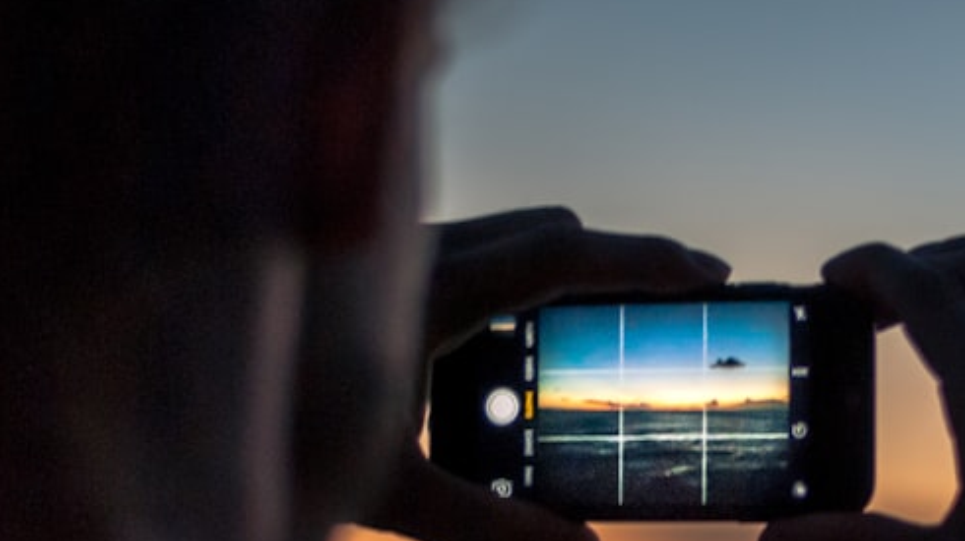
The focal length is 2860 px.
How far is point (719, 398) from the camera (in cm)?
81.6
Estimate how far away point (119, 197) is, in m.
0.504
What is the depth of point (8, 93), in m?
0.501
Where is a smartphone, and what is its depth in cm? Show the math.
Position in the image: (664, 406)
Opposite edges: (428, 418), (869, 398)
Span in pixels = √((869 − 428)² + (418 − 398)²) = 441 px
Actual span ≈ 12.6 cm
Distance = focal length × actual span / span in pixels = 2860 × 12.6 / 441 = 81.7 cm
